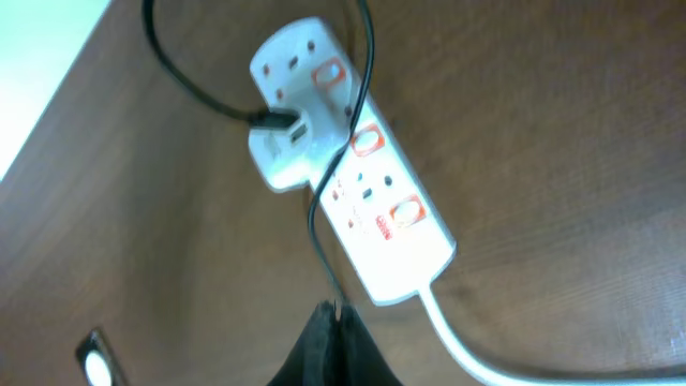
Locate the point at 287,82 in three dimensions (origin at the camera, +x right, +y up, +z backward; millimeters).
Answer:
(-38, 81, -257)

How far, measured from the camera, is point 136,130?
380mm

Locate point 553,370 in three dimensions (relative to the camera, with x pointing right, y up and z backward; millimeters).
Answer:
(136, -114, -219)

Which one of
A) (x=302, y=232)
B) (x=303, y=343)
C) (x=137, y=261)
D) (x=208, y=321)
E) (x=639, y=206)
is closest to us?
(x=303, y=343)

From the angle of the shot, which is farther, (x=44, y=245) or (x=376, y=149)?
(x=44, y=245)

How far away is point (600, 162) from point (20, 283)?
2.497ft

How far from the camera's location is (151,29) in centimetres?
35.2

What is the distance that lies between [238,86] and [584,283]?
0.982 ft

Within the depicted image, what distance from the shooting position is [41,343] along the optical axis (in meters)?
0.538

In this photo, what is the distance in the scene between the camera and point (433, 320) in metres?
0.234

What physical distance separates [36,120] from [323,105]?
0.478m

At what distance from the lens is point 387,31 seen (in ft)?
0.805

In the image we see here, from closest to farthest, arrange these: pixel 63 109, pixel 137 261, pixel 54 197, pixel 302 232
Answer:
1. pixel 302 232
2. pixel 137 261
3. pixel 63 109
4. pixel 54 197

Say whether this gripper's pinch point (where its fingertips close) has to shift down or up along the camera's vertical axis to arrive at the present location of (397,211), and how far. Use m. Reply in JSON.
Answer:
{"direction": "up", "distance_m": 0.022}

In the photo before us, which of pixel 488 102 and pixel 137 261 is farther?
pixel 137 261

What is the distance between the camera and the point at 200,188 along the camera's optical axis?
0.344 meters

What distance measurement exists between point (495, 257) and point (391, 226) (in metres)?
0.071

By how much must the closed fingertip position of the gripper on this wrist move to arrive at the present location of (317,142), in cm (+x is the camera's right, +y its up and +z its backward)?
(-1.3, 6.5, -12.0)

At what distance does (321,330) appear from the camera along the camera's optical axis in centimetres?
7.4

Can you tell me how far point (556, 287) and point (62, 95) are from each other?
0.567 meters

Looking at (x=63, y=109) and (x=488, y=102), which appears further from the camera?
(x=63, y=109)

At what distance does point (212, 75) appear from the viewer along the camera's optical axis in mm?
323

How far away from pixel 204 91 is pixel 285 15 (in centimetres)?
10.9

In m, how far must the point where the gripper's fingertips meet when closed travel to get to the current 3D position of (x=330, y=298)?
0.202

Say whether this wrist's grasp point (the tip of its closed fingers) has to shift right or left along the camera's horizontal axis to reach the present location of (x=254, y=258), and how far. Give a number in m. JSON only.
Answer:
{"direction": "left", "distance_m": 0.079}

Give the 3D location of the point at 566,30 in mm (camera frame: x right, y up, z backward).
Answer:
(130, 93, -198)

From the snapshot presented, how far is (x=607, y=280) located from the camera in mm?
201
